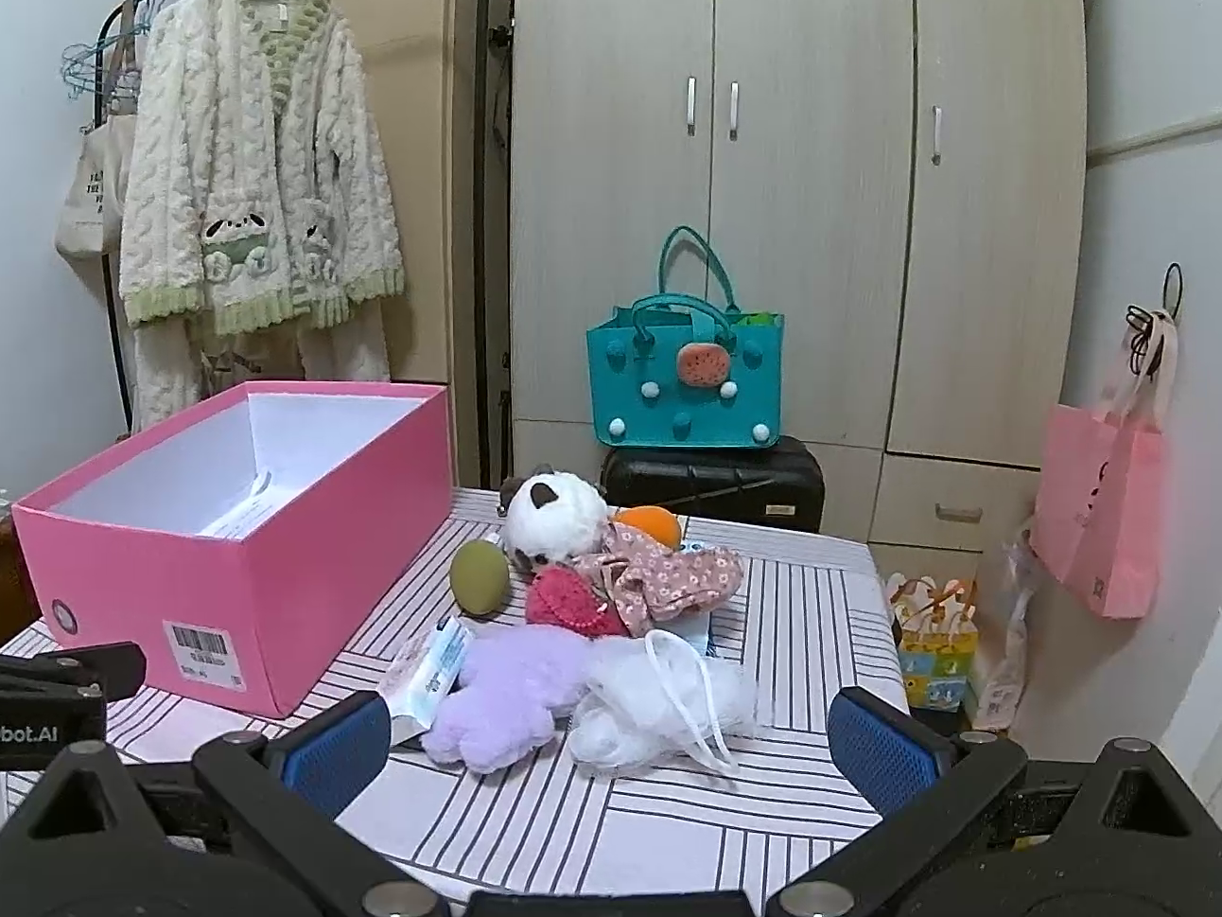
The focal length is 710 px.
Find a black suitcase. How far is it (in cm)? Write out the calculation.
Pixel: (712, 478)
Opposite edges: (603, 458), (825, 488)
Span in pixels = sqrt((825 - 603)**2 + (488 - 458)**2) = 224 px
Real span ~ 35.4 cm
Depth = focal length * real span / span in pixels = 710 * 35.4 / 224 = 112.2 cm
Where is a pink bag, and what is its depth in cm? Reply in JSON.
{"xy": [1105, 497], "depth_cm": 81.7}
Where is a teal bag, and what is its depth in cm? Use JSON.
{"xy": [684, 383], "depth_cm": 106.3}
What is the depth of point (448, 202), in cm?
126.6
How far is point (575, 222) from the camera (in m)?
1.144
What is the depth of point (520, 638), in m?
0.367
